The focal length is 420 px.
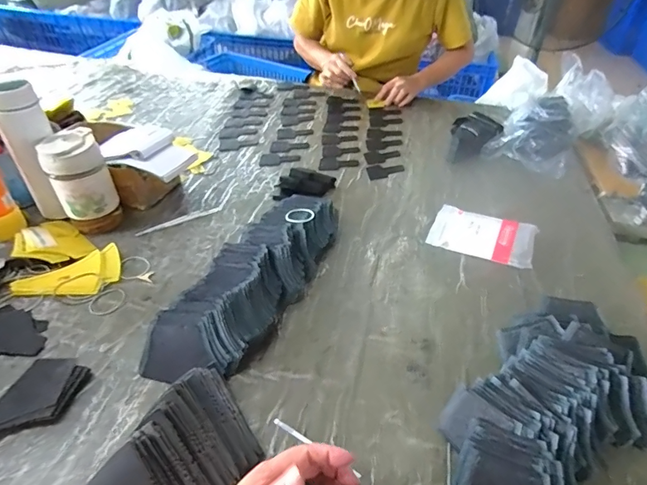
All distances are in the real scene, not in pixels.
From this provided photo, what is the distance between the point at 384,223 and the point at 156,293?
1.283ft

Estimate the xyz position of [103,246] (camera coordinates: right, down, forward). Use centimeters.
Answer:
(-34.2, 0.7, 70.3)

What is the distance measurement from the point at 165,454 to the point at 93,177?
1.415 ft

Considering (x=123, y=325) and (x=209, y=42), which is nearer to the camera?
(x=123, y=325)

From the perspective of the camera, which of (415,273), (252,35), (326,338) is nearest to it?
(326,338)

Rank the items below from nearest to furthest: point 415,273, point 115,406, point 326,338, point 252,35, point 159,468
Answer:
point 159,468 < point 115,406 < point 326,338 < point 415,273 < point 252,35

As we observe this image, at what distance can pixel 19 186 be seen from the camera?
0.765 meters

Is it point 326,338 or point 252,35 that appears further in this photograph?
point 252,35

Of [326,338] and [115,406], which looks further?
[326,338]

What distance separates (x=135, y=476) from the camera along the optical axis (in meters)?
0.421

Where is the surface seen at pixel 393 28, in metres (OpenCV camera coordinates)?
(0.188, -0.565, 1.105)

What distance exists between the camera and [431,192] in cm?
83.5

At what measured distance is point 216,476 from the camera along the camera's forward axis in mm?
440

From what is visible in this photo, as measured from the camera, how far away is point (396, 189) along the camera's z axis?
859 millimetres

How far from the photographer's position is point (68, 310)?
0.621 metres

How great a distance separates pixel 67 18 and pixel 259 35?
0.964 m

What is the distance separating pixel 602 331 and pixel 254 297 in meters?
0.456

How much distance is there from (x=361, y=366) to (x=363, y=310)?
9.5 cm

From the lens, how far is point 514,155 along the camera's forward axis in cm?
89.2

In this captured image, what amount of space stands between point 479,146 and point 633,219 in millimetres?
336

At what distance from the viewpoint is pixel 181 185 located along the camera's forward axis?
0.853m

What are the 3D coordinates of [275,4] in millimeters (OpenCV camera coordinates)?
(-247, -1253, 2264)

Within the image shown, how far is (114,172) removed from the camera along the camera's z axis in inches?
28.99
